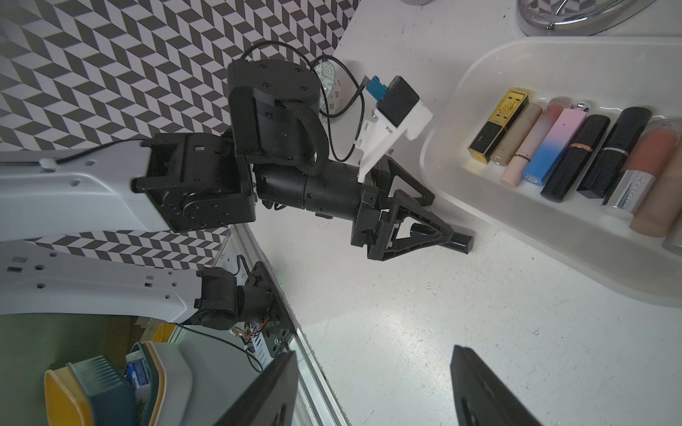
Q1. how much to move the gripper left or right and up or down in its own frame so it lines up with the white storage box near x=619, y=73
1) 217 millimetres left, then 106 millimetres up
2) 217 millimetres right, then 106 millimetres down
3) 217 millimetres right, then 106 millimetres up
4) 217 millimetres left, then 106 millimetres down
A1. 3)

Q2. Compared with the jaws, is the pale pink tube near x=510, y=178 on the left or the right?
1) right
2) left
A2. 1)

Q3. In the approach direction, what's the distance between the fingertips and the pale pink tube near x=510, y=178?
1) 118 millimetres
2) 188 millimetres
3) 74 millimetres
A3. 2)

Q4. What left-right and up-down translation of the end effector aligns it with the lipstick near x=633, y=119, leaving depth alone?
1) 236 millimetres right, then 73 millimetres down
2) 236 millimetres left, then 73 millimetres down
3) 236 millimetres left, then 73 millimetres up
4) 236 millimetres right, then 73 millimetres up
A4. 4)

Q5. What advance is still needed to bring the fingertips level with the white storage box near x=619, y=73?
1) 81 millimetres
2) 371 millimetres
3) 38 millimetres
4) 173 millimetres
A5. 4)

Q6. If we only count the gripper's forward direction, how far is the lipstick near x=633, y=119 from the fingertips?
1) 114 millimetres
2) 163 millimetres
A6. 2)

